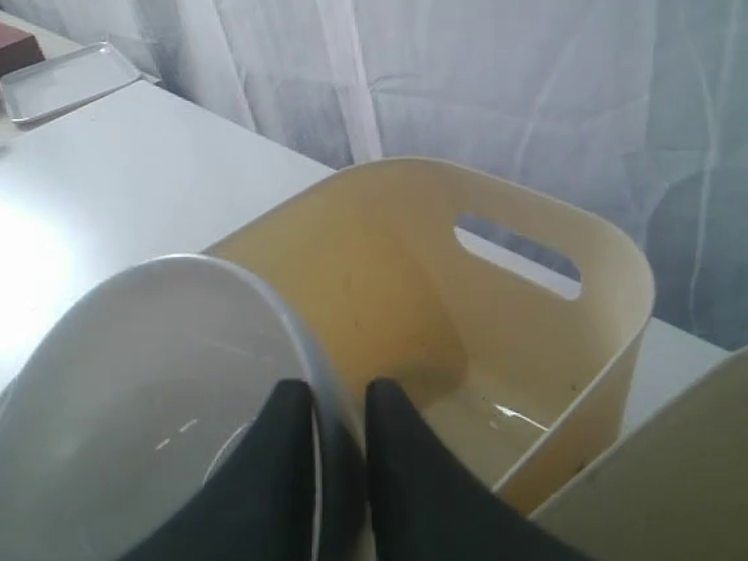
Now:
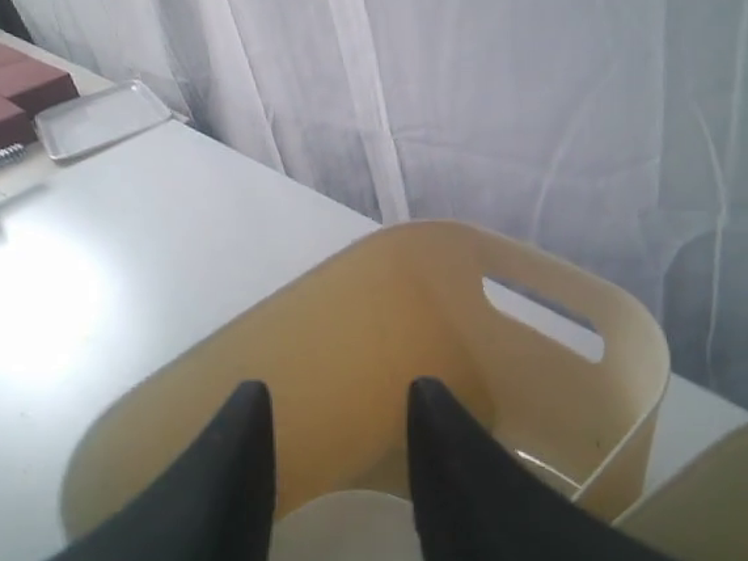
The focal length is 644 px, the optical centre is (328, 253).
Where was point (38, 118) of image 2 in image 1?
[1, 82]
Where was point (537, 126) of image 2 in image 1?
[517, 67]
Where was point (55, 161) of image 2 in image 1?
[17, 124]
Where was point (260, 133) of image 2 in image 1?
[231, 91]
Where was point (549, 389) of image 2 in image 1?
[527, 336]
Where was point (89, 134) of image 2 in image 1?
[54, 96]
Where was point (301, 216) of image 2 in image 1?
[273, 173]
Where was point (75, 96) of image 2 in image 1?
[40, 59]
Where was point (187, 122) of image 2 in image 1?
[157, 83]
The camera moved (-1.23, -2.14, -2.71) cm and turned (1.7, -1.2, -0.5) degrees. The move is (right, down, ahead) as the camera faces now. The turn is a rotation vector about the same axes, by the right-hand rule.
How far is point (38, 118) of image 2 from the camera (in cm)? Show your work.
In image 1: (1, 82)
Lens distortion: small
Without the rotation = (1, 82) rotated by (-1.7, 1.2, 0.5) degrees = (22, 101)
Shift in y = 101 - 118 = -17 px
Pixels from centre = 101 - 253 = -152 px
Depth = (focal length · move down - pixels from centre · move ahead) / shift = (644 · (-2.14) - (-152) · (-2.71)) / (-17) = (-1378.16 - 411.92) / (-17) = -1790.08 / (-17) = 105.3 cm
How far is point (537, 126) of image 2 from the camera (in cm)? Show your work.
In image 1: (517, 67)
Lens distortion: small
Without the rotation = (517, 67) rotated by (-1.7, 1.2, 0.5) degrees = (532, 88)
Shift in y = 88 - 126 = -38 px
Pixels from centre = 88 - 253 = -165 px
Depth = (focal length · move down - pixels from centre · move ahead) / shift = (644 · (-2.14) - (-165) · (-2.71)) / (-38) = (-1378.16 - 447.15) / (-38) = -1825.31 / (-38) = 48.0 cm
